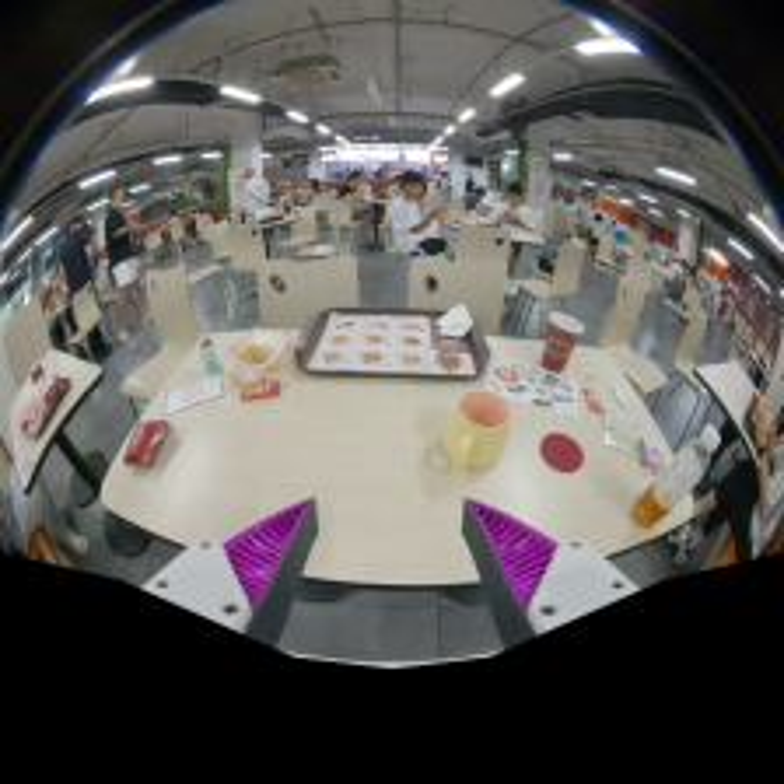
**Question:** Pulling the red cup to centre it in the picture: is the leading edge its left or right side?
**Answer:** left

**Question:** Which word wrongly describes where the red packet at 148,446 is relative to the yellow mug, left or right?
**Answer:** right

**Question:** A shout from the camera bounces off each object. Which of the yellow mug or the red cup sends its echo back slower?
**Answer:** the red cup

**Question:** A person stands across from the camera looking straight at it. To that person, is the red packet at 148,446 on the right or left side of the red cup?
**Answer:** right

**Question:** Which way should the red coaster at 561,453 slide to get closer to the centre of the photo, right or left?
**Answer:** left

